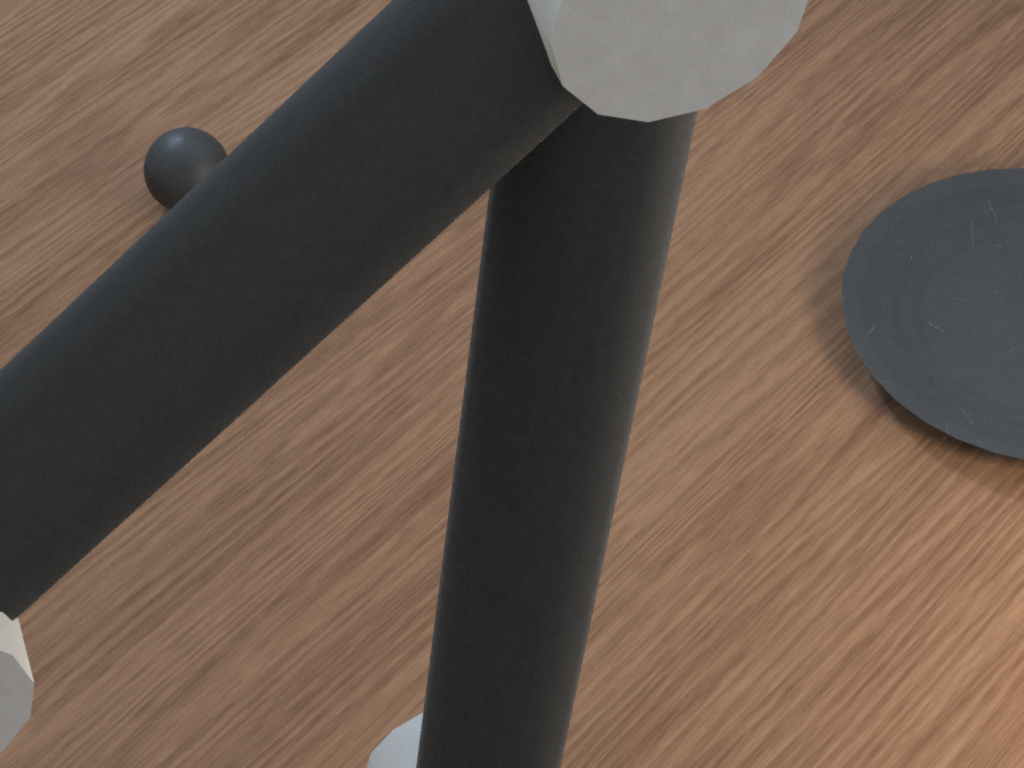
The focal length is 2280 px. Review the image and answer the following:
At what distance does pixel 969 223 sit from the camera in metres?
1.50

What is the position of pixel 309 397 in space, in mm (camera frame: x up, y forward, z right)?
(-8, 1414, -126)

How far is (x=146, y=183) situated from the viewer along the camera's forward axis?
150.1 centimetres

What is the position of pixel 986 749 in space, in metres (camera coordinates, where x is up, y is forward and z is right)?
(-0.200, 1.242, 0.259)

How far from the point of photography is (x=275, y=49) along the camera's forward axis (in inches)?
64.22

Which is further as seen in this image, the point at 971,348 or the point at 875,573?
the point at 971,348

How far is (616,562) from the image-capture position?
1.33m

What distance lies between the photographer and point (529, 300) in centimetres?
73.9

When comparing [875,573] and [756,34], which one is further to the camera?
[875,573]

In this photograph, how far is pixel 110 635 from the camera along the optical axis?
129.7cm

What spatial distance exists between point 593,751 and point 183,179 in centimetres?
48.4

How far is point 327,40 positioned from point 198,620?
0.51 metres

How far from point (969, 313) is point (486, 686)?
2.160ft

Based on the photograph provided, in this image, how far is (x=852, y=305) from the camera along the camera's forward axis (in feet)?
4.71

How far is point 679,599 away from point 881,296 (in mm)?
266

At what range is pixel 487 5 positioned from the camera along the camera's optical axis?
0.64 m

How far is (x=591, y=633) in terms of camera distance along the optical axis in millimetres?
1295

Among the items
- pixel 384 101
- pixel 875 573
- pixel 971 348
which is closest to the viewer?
pixel 384 101

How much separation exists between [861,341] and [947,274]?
9.8cm

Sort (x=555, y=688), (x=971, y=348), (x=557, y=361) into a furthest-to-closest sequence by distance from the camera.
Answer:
(x=971, y=348) > (x=555, y=688) > (x=557, y=361)

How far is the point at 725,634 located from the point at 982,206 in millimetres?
383

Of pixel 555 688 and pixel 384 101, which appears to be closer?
pixel 384 101

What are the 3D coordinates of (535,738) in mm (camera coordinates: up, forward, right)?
(-143, 917, 9)
